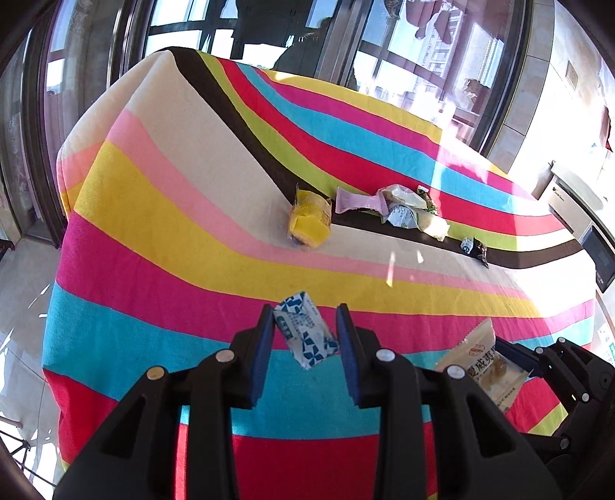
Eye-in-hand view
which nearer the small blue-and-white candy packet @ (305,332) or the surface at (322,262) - The small blue-and-white candy packet @ (305,332).
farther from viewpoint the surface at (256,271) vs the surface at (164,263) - The surface at (256,271).
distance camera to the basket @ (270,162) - Not in the image.
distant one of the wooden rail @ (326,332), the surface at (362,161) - Can't see any wooden rail.
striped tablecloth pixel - (162,215)
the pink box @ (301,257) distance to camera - Not in view.
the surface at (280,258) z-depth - 23 cm.
